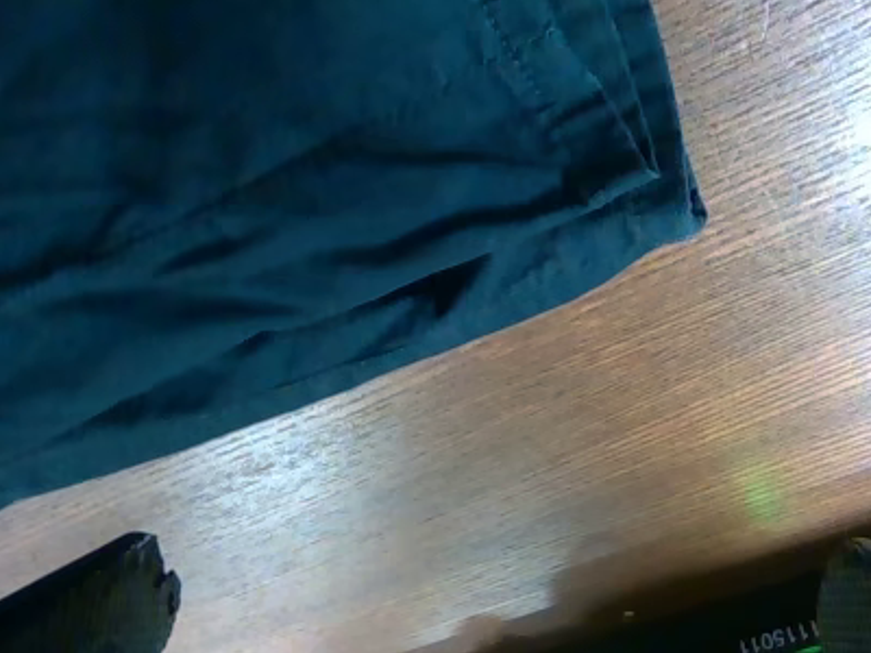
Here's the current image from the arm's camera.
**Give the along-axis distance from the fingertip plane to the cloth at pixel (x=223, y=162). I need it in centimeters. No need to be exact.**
Approx. 9 cm.

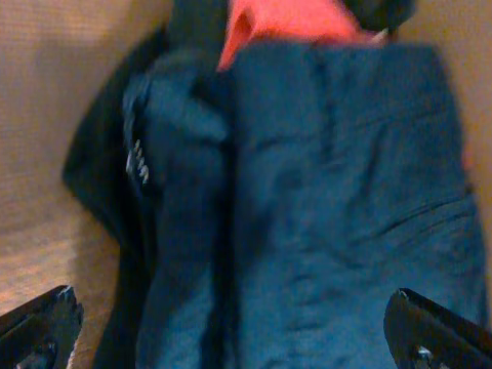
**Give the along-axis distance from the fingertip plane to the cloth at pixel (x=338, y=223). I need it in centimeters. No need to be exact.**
Approx. 6 cm.

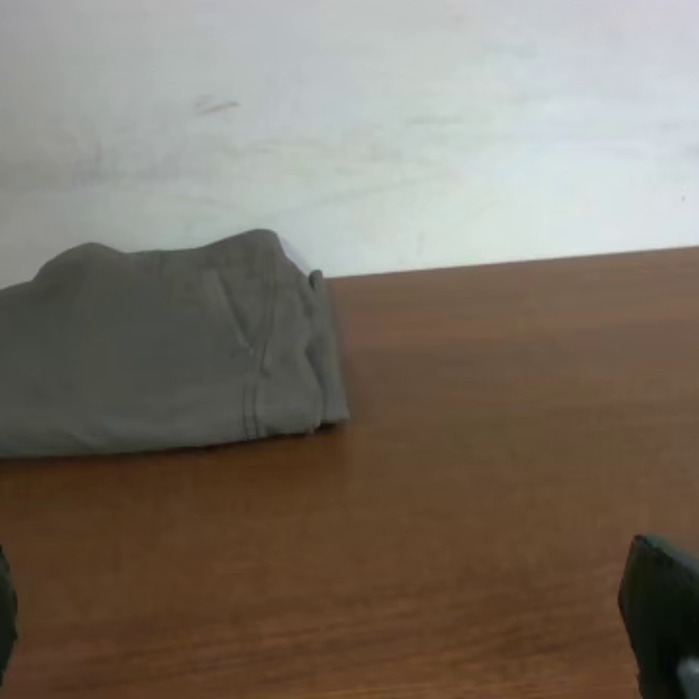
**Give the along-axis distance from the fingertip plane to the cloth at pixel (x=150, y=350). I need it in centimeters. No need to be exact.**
Approx. 34 cm.

